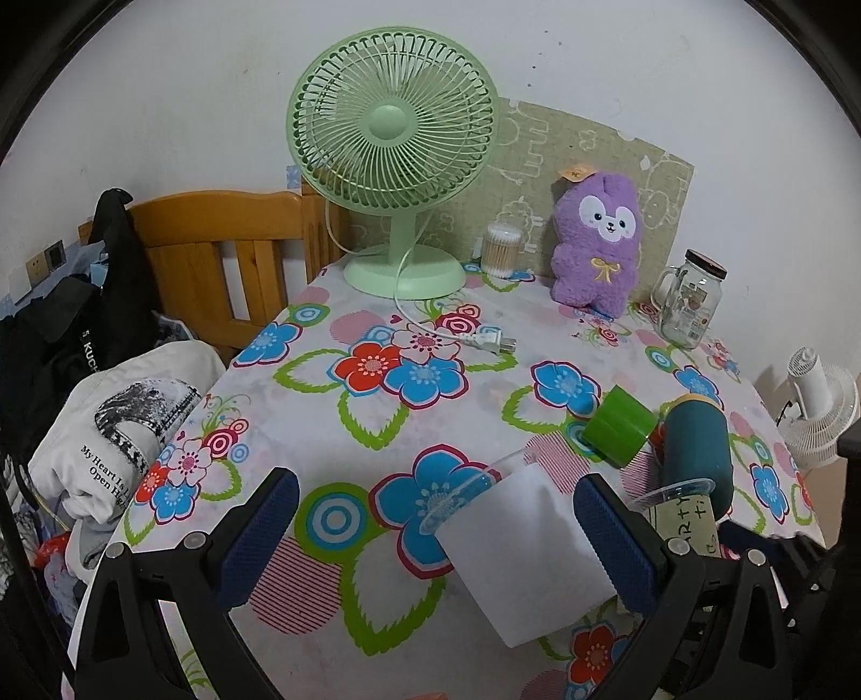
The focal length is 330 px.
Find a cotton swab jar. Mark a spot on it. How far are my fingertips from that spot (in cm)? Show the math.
Where the fingertips would meet: at (432, 462), depth ~ 13.1 cm
Cotton swab jar: at (503, 251), depth ~ 46.8 cm
Ahead = object depth - fingertip depth = 46.8 - 13.1 = 33.7 cm
Right of the fingertips ~ 10.7 cm
Down from the fingertips ~ -22.3 cm
Distance = sqrt(ahead**2 + right**2 + down**2) = sqrt(33.7**2 + 10.7**2 + (-22.3)**2) = 41.8 cm
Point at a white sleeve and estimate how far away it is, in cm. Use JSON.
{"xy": [517, 550], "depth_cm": 12.4}
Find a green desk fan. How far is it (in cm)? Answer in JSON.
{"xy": [393, 156], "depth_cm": 26.7}
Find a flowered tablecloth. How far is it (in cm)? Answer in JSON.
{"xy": [323, 410], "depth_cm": 25.5}
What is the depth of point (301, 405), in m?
0.256
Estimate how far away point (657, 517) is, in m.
0.136
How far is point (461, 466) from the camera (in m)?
0.228
